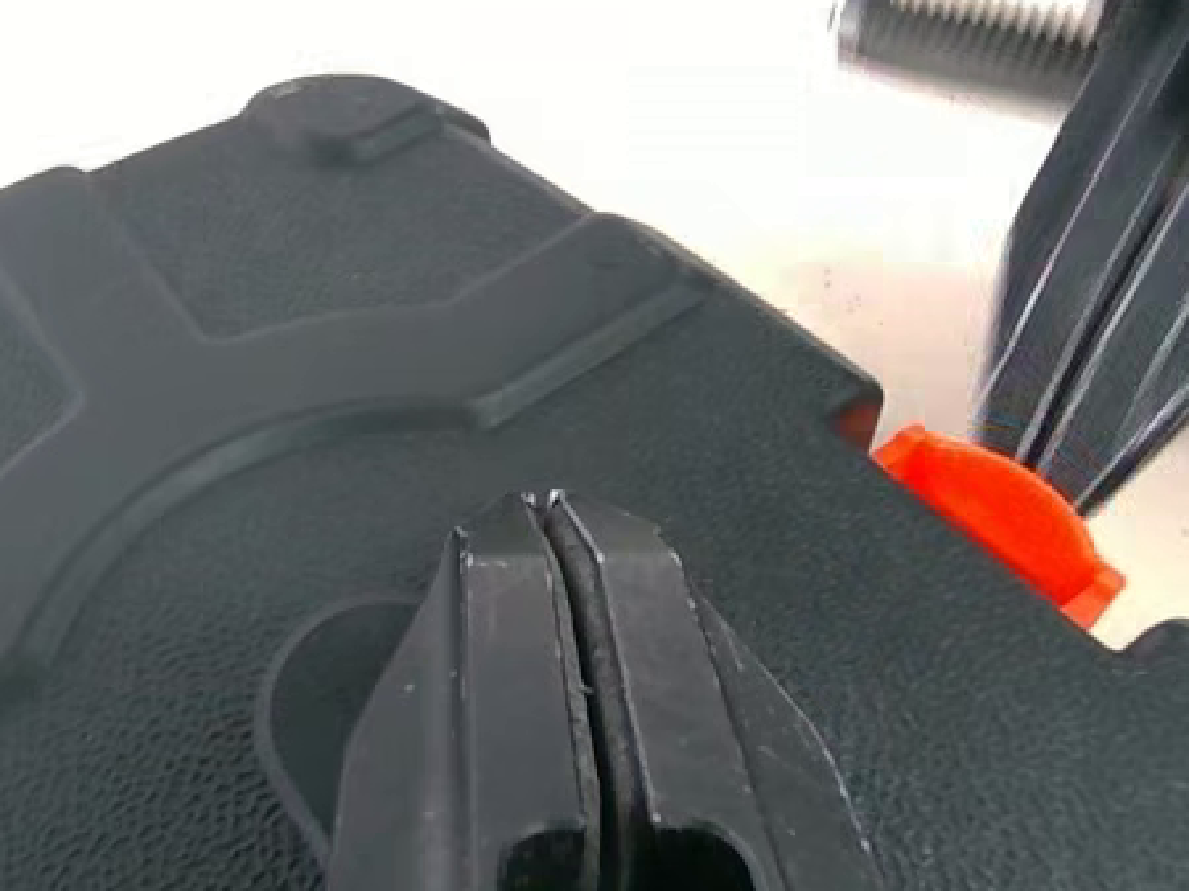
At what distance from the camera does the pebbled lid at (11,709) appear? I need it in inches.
4 in
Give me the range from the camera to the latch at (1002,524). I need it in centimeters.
11 cm
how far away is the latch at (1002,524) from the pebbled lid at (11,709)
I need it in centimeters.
11 cm
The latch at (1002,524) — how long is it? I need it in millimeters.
29 mm
